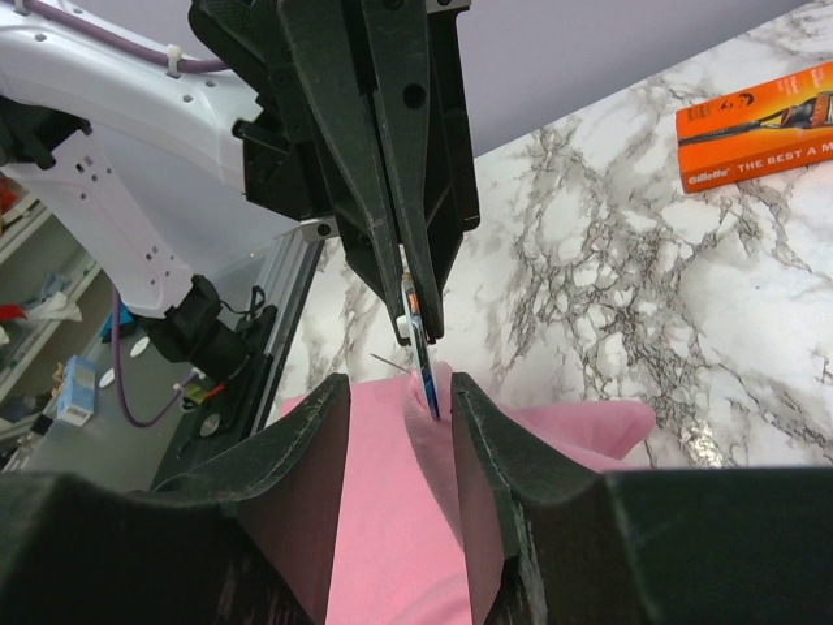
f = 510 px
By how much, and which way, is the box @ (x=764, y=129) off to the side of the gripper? 294 millimeters to the right or so.
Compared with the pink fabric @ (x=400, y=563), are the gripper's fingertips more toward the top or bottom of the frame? The gripper's fingertips are closer to the top edge than the pink fabric @ (x=400, y=563).
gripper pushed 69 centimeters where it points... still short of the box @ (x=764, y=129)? no
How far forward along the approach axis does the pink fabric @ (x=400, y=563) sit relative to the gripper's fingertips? Roughly 17 millimeters.
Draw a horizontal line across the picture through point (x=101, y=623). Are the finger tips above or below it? In the picture, the finger tips are above point (x=101, y=623).
